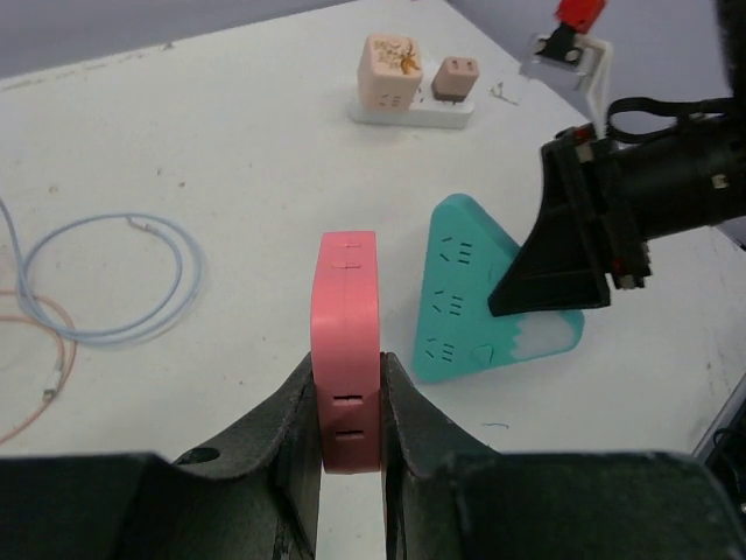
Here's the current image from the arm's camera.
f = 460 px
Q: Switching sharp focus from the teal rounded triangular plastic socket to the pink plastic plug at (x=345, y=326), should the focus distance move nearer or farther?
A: nearer
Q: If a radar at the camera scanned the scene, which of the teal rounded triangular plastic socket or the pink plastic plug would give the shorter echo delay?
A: the pink plastic plug
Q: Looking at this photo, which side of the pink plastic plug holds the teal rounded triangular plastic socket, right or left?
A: right
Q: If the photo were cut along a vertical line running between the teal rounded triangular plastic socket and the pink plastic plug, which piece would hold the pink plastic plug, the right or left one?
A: left
